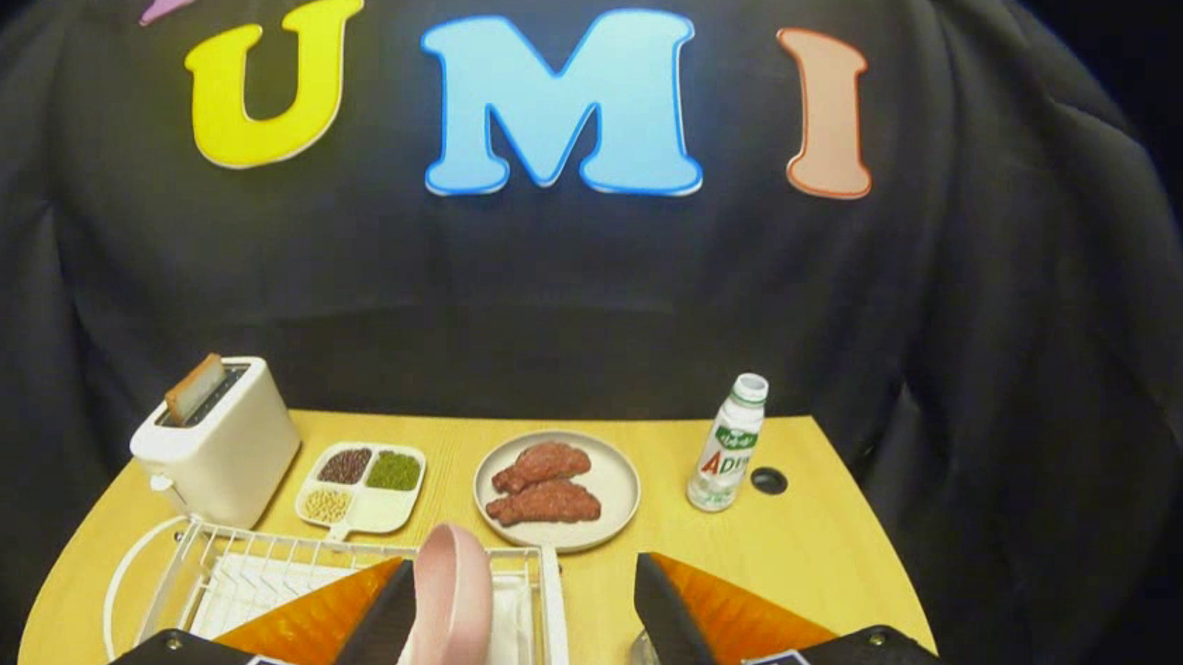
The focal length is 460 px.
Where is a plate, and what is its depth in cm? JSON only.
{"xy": [610, 479], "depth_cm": 57.3}
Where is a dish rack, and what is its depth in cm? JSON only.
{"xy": [241, 571], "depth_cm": 41.2}
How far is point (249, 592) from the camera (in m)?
0.390
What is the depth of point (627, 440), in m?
0.674
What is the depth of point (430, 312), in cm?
64.9
